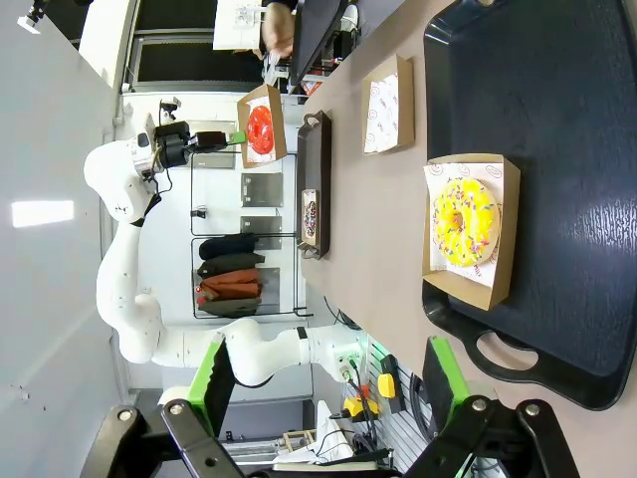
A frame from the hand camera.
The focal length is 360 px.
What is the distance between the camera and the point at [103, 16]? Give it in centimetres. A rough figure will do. 320 centimetres
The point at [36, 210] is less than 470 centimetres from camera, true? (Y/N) Y
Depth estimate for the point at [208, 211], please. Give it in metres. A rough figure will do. 4.22 metres
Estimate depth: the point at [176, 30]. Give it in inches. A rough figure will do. 152 inches
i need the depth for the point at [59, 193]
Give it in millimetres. 2576 millimetres
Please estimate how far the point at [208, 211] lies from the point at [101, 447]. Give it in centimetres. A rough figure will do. 437 centimetres
